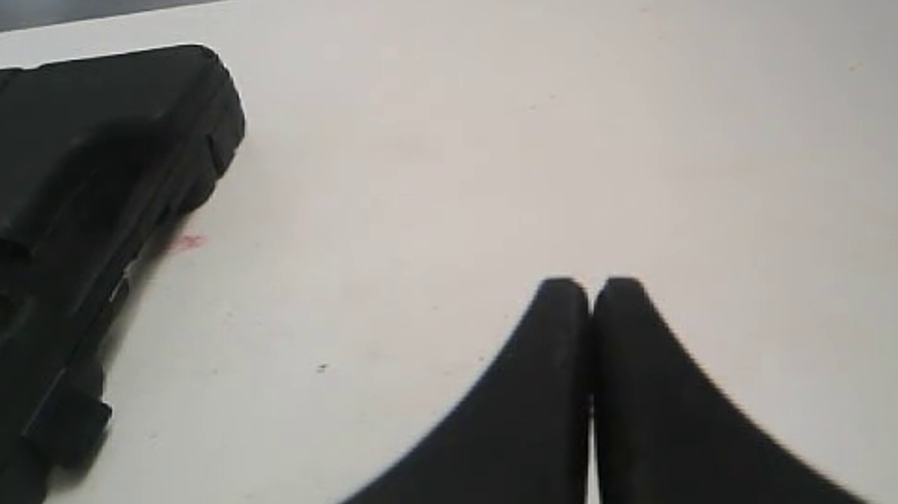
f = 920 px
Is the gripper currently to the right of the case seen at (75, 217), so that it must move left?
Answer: Yes.
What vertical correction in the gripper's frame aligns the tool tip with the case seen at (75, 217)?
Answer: Down by 10.4 centimeters.
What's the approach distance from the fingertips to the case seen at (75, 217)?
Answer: 28.2 centimeters.
